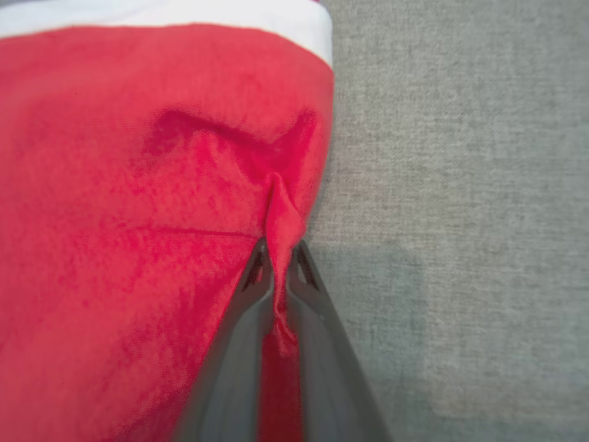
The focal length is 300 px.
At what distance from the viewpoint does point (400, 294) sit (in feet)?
0.33

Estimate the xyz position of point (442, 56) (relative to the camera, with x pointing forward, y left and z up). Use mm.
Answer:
(110, -52, 59)

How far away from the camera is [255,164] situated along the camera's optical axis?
0.342ft

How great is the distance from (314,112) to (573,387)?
0.12 metres

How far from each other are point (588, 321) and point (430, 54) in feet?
0.33

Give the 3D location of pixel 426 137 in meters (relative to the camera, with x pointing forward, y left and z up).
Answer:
(0.106, -0.044, 0.028)

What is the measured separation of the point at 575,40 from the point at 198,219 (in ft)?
0.48

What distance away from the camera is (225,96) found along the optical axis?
0.322 ft

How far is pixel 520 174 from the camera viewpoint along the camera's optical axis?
10.2cm

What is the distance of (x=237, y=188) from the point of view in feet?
0.34

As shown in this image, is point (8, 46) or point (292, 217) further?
point (8, 46)

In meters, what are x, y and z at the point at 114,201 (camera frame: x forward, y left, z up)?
(0.100, 0.063, 0.007)

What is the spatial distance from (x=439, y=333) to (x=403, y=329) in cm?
1.1

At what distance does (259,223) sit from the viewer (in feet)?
0.33

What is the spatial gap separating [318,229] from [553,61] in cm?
10.0

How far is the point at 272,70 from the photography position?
0.330 ft

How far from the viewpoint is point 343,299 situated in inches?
3.94

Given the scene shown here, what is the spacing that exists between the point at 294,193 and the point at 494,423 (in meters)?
0.09

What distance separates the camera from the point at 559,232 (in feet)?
0.32
